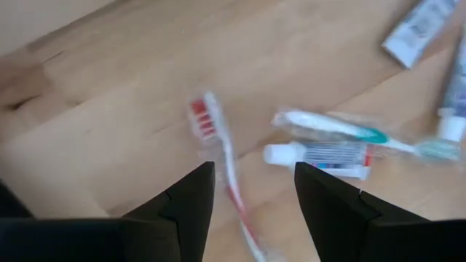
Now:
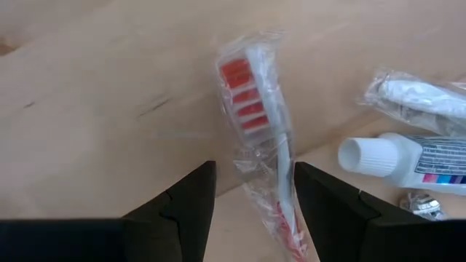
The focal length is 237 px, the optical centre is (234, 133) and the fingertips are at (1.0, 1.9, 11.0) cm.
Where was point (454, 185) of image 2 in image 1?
[330, 170]
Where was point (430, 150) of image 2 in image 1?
[312, 149]
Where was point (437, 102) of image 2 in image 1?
[317, 124]
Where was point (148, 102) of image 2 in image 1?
[153, 127]
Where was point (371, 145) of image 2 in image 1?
[278, 148]
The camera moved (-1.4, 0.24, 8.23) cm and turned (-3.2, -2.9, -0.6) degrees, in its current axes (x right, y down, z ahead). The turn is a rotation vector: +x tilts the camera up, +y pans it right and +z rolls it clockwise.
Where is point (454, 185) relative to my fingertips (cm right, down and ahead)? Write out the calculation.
In image 1: (330, 170)
Lens distortion: small
Corrected for the turn = (330, 170) rotated by (3.2, 2.9, 0.6) degrees = (343, 158)
Disparity in x = 343 - 454 = -111 px
Pixels from centre = 343 - 234 = 109 px
Depth = (focal length * move right - pixels from centre * move ahead) / disparity = (237 * (-1.4) - 109 * 8.23) / (-111) = (-331.8 - 897.07) / (-111) = -1228.87 / (-111) = 11.1 cm
Right of the camera: about 10.5 cm
Down from the camera: about 2.5 cm
From the fingertips = (right, down, depth) - fingertips = (10.5, 2.5, 11.1) - (1.0, 1.9, 11.0) = (9.5, 0.6, 0.1) cm
Would closing now pinch that exact spot? no
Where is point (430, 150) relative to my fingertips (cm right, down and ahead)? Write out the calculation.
In image 1: (312, 149)
Lens distortion: small
Corrected for the turn = (312, 149) rotated by (3.2, 2.9, 0.6) degrees = (325, 137)
Disparity in x = 325 - 430 = -105 px
Pixels from centre = 325 - 234 = 91 px
Depth = (focal length * move right - pixels from centre * move ahead) / disparity = (237 * (-1.4) - 91 * 8.23) / (-105) = (-331.8 - 748.93) / (-105) = -1080.73 / (-105) = 10.3 cm
Right of the camera = (x - centre x) * depth / focal length = (430 - 234) * 10.3 / 237 = 8.5 cm
Down from the camera = (y - centre y) * depth / focal length = (150 - 133) * 10.3 / 237 = 0.7 cm
From the fingertips = (right, down, depth) - fingertips = (8.5, 0.7, 10.3) - (1.0, 1.9, 11.0) = (7.5, -1.2, -0.7) cm
Would closing now pinch that exact spot? no
